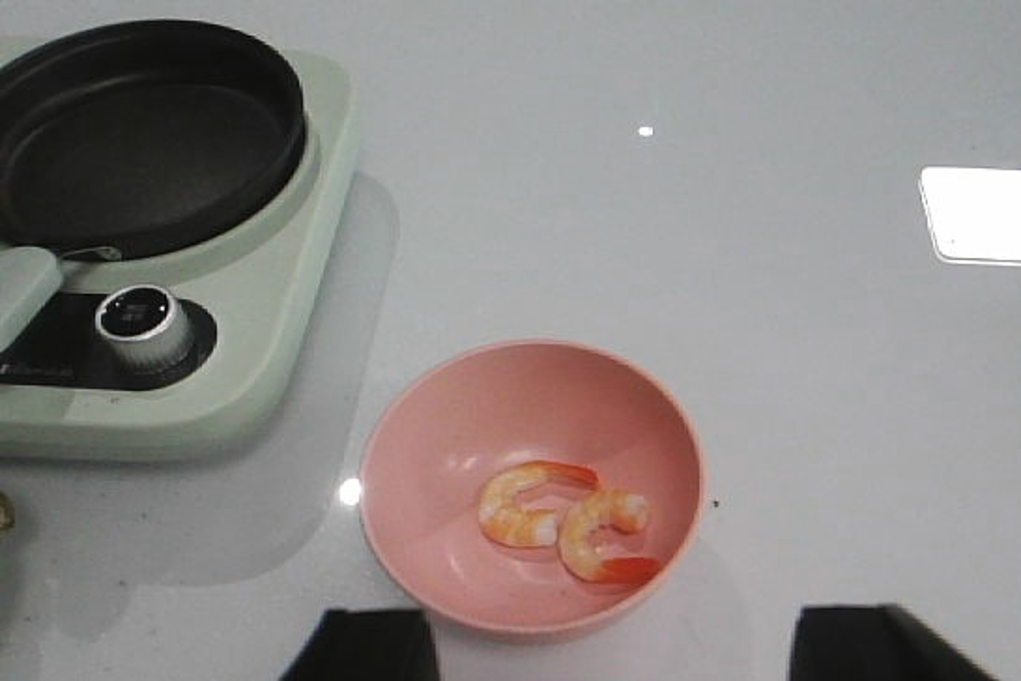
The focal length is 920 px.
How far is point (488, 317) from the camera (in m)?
0.483
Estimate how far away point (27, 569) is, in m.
0.395
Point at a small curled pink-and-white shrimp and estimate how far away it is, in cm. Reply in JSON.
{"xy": [513, 524], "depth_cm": 39.7}
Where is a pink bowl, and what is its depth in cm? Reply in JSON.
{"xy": [500, 406], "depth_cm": 40.4}
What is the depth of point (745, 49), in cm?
62.5
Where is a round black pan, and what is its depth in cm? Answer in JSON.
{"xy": [152, 131], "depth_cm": 47.7}
